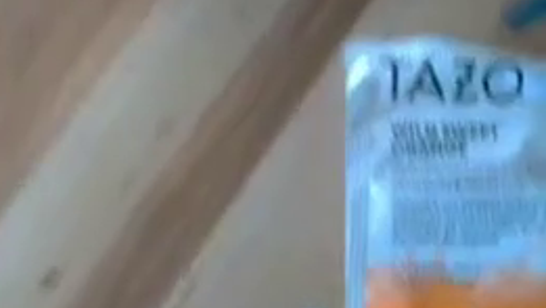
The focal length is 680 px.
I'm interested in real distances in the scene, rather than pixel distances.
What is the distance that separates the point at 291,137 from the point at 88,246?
5.5cm

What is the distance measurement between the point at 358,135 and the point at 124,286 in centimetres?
6.7

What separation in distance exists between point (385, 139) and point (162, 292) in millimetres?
65

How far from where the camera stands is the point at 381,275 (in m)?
0.159

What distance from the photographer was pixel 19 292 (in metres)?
0.164

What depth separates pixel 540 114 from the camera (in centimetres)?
16.5

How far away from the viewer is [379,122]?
0.550 ft

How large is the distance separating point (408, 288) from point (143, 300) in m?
0.063

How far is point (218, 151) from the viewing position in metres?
0.169

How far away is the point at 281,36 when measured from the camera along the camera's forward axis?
6.91 inches

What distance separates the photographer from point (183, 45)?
176mm

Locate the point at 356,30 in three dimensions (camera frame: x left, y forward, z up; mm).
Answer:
(-21, 175, 31)

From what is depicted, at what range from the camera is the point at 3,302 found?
163mm

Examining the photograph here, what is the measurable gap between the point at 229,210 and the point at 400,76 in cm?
5.4

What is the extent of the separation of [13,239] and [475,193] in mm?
112

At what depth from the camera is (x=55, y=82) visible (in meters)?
0.176

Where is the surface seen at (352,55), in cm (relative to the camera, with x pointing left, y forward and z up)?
(-2.0, 17.3, 2.4)

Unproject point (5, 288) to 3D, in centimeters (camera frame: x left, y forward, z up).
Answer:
(6.3, 16.4, -3.2)
